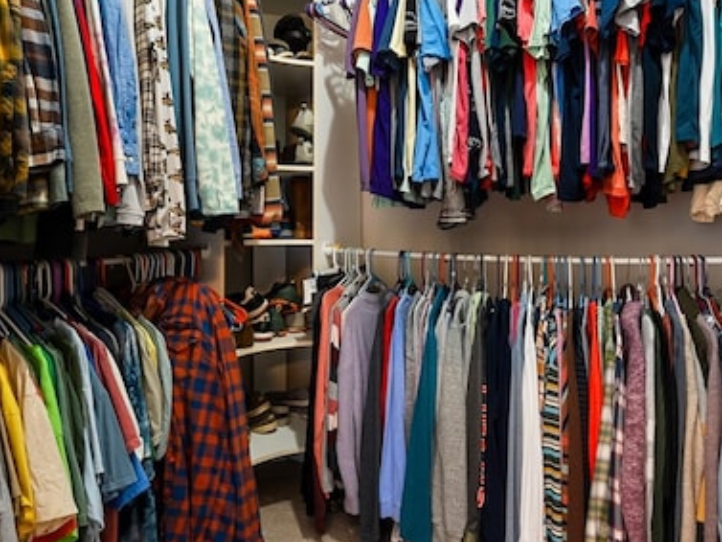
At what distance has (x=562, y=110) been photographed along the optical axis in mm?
1595

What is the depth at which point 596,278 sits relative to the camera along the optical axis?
5.62ft

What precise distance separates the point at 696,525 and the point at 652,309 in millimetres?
516

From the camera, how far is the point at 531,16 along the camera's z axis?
1.58 meters

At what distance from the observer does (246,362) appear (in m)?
2.48

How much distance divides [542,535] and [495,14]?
1403mm

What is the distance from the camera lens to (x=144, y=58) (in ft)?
4.06

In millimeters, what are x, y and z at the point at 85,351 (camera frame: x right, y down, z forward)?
(-609, 175, 1276)

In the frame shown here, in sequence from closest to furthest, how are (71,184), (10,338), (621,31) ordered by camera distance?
(71,184) < (10,338) < (621,31)

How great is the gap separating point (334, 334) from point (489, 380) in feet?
1.73

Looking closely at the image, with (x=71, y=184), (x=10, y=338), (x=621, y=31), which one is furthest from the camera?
(x=621, y=31)

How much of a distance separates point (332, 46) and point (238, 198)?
1.09 meters

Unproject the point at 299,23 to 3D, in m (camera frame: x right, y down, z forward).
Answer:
(-0.24, -0.96, 2.23)

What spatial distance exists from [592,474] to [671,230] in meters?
0.86

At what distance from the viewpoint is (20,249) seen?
1606 millimetres

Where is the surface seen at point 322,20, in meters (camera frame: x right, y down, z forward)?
(-0.14, -0.88, 2.01)

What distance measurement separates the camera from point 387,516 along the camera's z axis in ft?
6.05

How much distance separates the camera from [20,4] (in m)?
0.94

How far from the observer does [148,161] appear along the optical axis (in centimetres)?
123

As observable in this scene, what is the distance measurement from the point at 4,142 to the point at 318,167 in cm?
133

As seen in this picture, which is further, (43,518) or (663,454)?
(663,454)

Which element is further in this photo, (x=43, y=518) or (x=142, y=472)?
(x=142, y=472)
